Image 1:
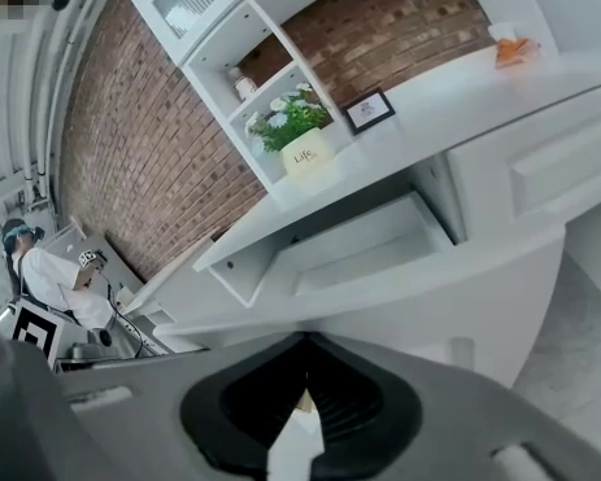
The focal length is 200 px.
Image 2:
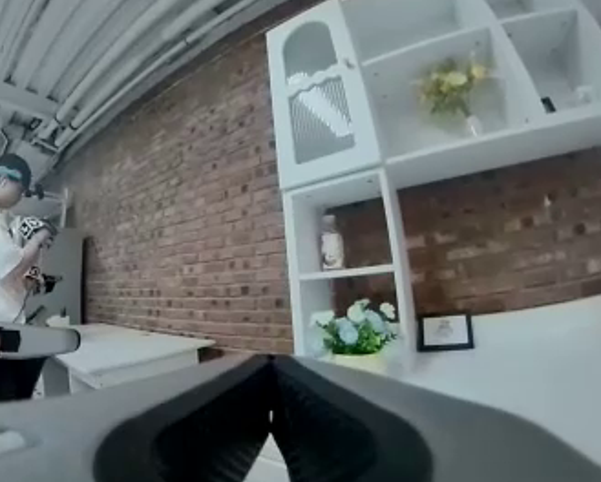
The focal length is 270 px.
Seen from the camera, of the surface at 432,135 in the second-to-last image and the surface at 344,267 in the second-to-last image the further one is the surface at 344,267 in the second-to-last image.
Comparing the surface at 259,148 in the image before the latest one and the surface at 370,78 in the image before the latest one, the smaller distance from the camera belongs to the surface at 259,148 in the image before the latest one.
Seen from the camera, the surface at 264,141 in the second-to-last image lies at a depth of 38.1 cm.
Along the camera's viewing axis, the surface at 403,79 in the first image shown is 55.2 cm out.
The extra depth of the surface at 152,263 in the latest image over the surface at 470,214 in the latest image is 68.0 cm.
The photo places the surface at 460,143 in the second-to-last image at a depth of 13.1 cm.
